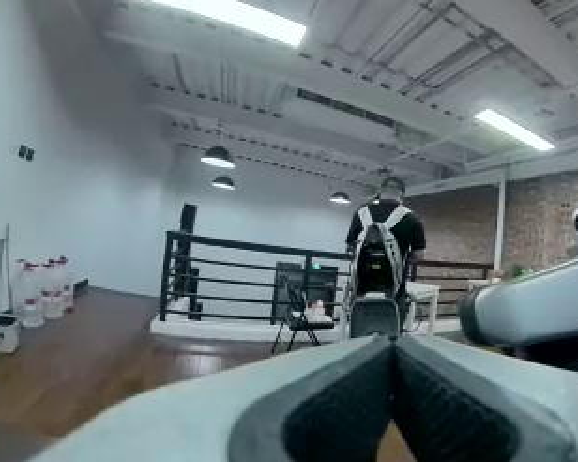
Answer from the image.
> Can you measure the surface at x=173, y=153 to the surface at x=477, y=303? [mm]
Best guess: 5790 mm.
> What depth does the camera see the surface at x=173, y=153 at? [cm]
Roughly 525.6 cm.
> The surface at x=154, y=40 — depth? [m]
Looks like 2.572 m.
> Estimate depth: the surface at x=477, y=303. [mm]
It's 81 mm away.
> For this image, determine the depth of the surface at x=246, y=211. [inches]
Roughly 203.7 in from the viewpoint.
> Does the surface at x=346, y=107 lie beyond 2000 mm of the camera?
Yes.
